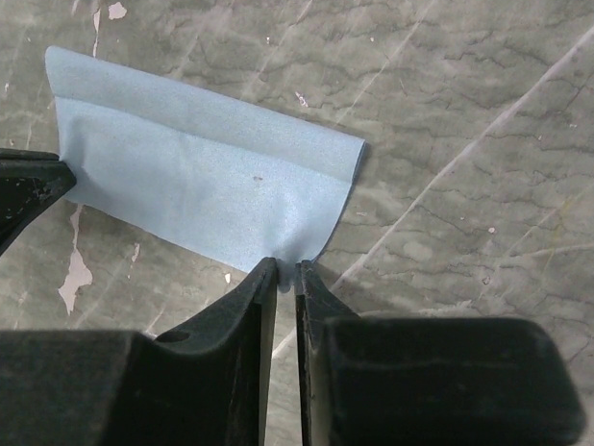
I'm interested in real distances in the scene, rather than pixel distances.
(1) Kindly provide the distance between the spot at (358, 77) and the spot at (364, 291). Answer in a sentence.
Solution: Between the spot at (358, 77) and the spot at (364, 291), the distance is 0.079 meters.
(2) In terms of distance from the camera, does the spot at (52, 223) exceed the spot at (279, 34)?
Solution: Yes
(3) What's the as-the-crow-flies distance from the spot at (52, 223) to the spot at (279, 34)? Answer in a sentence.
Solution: The spot at (52, 223) and the spot at (279, 34) sit about 0.147 meters from each other.
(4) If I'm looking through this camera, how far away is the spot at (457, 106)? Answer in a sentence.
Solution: The spot at (457, 106) appears at a camera distance of 0.122 meters.
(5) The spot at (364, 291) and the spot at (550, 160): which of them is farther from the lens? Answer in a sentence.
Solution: Of the spot at (364, 291) and the spot at (550, 160), the camera is farther from the spot at (364, 291).
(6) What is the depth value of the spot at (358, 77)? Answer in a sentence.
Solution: The distance between the lens and the spot at (358, 77) is 0.129 meters.
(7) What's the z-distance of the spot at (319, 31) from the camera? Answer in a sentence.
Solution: Relative to the camera, the spot at (319, 31) sits at a depth of 0.130 meters.
